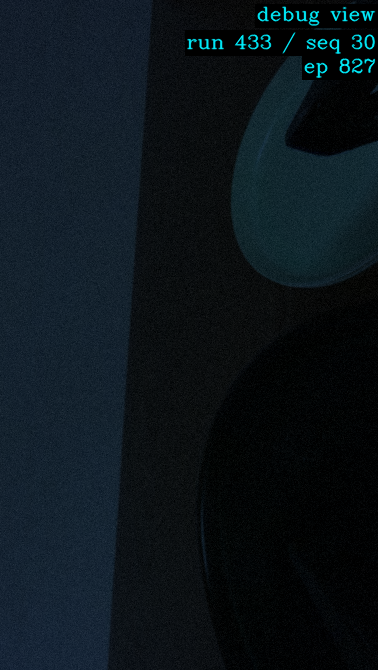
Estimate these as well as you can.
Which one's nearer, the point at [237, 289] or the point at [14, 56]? the point at [237, 289]
